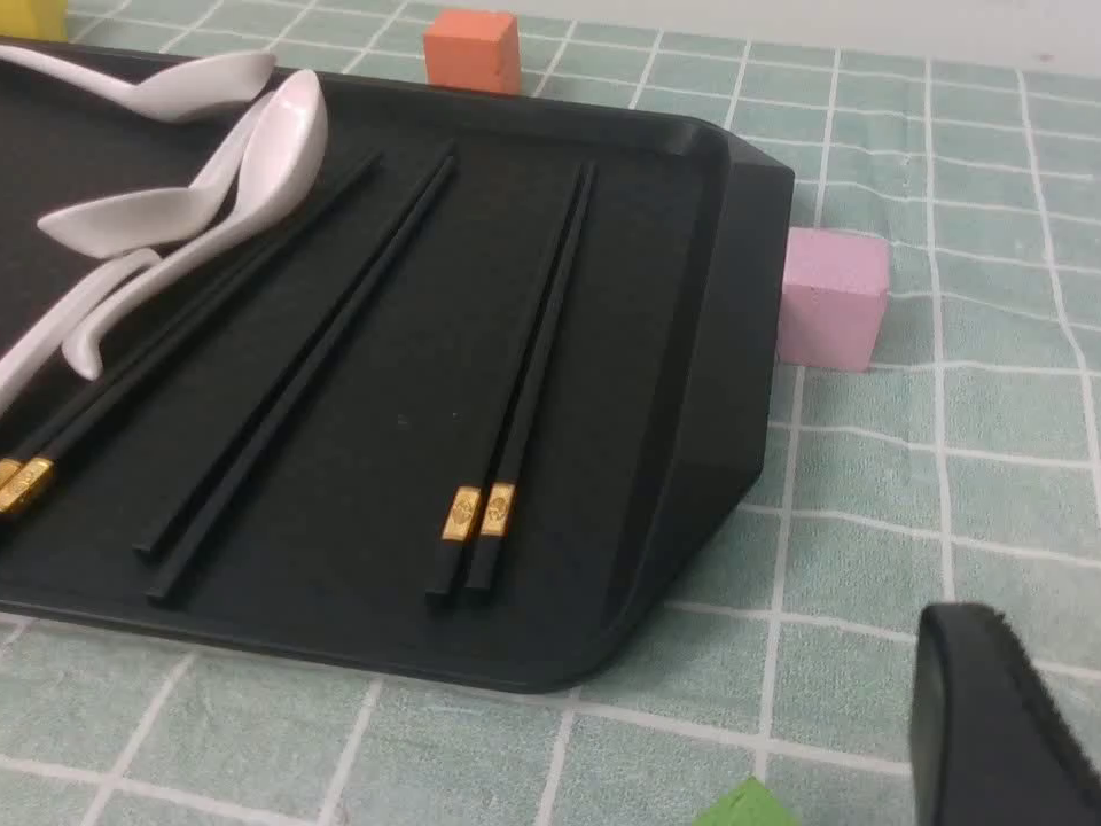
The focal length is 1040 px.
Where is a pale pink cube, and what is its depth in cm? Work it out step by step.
Position in the image: (832, 299)
Edge pixels: (826, 368), (841, 231)
Span in the image = √((841 − 826)² + (368 − 231)²) = 138 px
Real span ≈ 4.9 cm
Distance from the camera = focal length × real span ÷ span in the image = 1040 × 4.9 ÷ 138 = 36.9 cm
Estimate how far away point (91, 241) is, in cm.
35.9
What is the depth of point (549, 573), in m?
0.283
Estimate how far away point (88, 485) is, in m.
0.300
